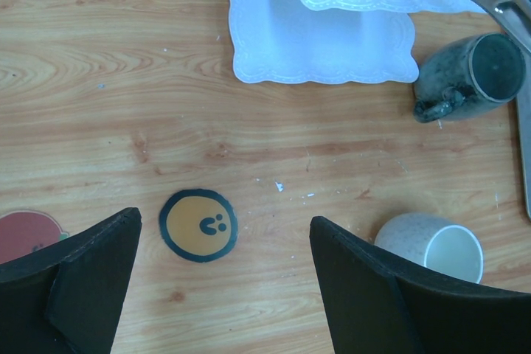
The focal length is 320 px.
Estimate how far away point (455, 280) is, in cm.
7.6
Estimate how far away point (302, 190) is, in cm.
39.1
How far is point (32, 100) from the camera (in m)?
0.33
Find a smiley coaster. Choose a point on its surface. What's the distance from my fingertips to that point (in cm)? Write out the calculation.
Where the fingertips would meet: pixel (224, 220), depth ≈ 14.9 cm
Smiley coaster: pixel (198, 217), depth ≈ 36.3 cm
Ahead = object depth − fingertip depth = 36.3 − 14.9 = 21.4 cm
Right of the fingertips ≈ -3.1 cm
Down from the fingertips ≈ 2.4 cm
Distance = √(ahead² + right² + down²) = √(21.4² + (-3.1)² + 2.4²) = 21.8 cm
